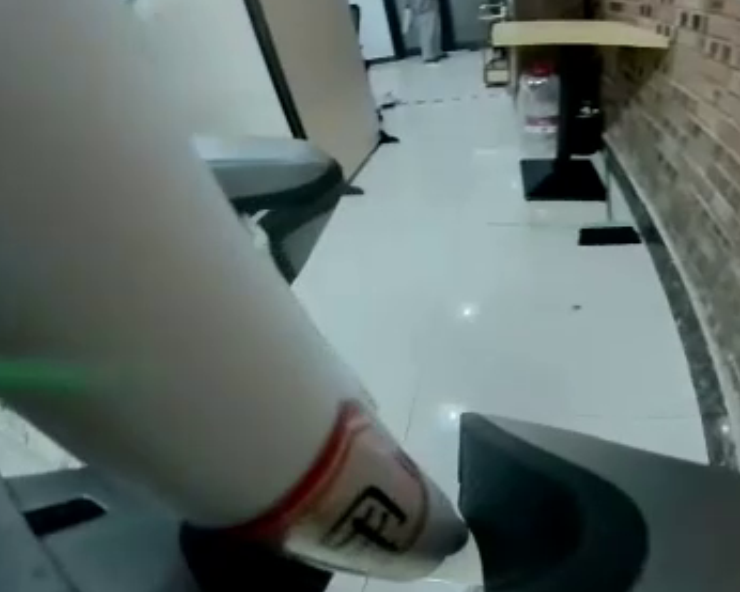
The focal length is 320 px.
(1) How far into the scene is the spot at column 336, row 323, counting from the camera? A rough figure will do. Answer in a sentence.
Solution: The z-distance from the camera to the spot at column 336, row 323 is 111 cm.
(2) How far into the scene is the spot at column 510, row 135, counting from the camera? A rough figure will do. Answer in a sentence.
Solution: The z-distance from the camera to the spot at column 510, row 135 is 174 cm.
(3) How far into the scene is the spot at column 178, row 48, counting from the camera? A rough figure will do. Answer in a sentence.
Solution: The z-distance from the camera to the spot at column 178, row 48 is 119 cm.
(4) How far into the scene is the leaning board near column 287, row 11, counting from the camera? A rough figure will do. Answer in a sentence.
Solution: The z-distance from the camera to the leaning board near column 287, row 11 is 108 cm.
(5) How far into the scene is the table near column 580, row 39, counting from the camera? A rough figure will do. Answer in a sentence.
Solution: The z-distance from the camera to the table near column 580, row 39 is 69 cm.
(6) How far into the scene is the spot at column 593, row 248, counting from the camera? A rough figure will do. Answer in a sentence.
Solution: The z-distance from the camera to the spot at column 593, row 248 is 100 cm.
(7) How far from the spot at column 505, row 368 is the leaning board near column 287, row 11? A rough figure will do. Answer in a sentence.
Solution: The leaning board near column 287, row 11 and the spot at column 505, row 368 are 162 cm apart.
(8) i need the depth for the spot at column 505, row 368
A rough figure will do. Answer in a sentence.
Solution: From the lens, the spot at column 505, row 368 is about 83 cm away.
